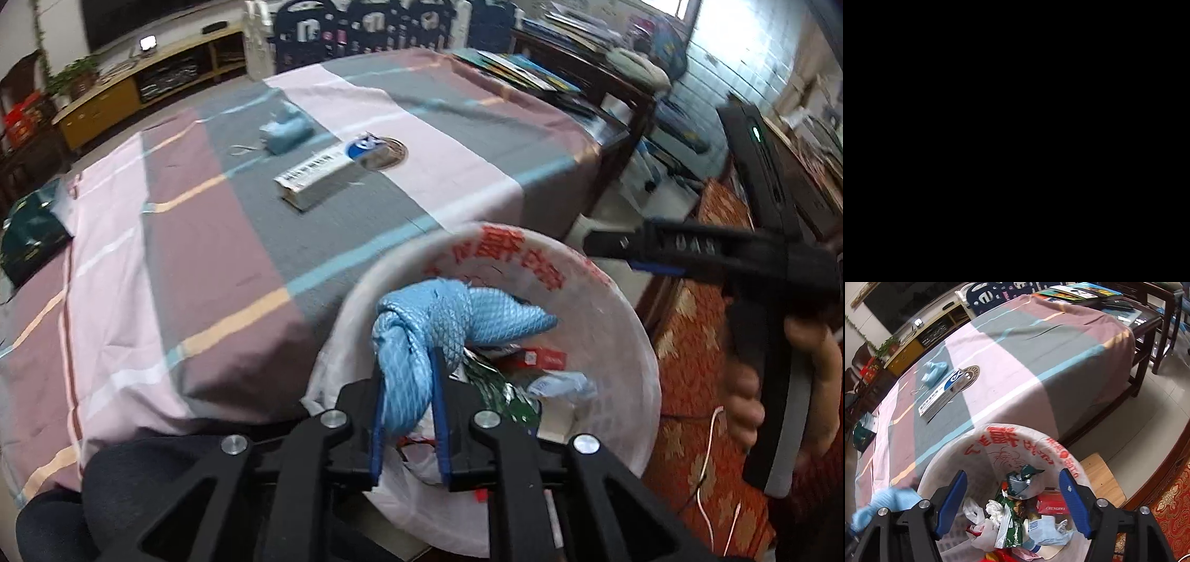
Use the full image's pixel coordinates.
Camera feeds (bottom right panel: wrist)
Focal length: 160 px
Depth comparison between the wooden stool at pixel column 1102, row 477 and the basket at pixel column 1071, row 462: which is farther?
My answer is the wooden stool.
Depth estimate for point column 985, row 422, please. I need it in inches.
I'd estimate 10.0 in.
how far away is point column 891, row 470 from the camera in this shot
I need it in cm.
Estimated at 28.8 cm.
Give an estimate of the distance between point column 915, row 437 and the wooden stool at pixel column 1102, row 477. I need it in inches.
Best guess: 18.8 in.
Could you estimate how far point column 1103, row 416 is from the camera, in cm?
The camera is 61.2 cm from point column 1103, row 416.
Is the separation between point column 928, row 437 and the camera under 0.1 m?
no
